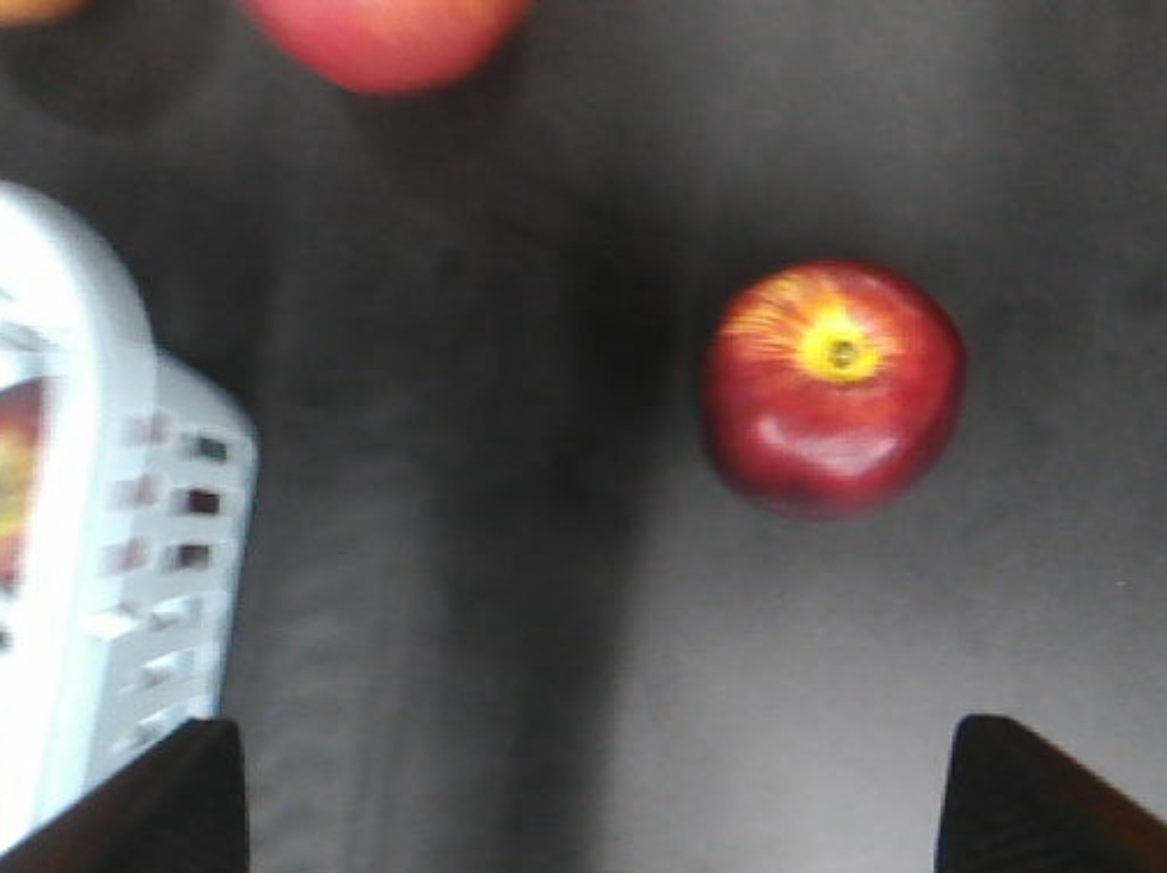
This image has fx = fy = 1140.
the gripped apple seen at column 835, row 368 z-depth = 12.3in
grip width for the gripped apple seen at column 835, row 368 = 2.8in
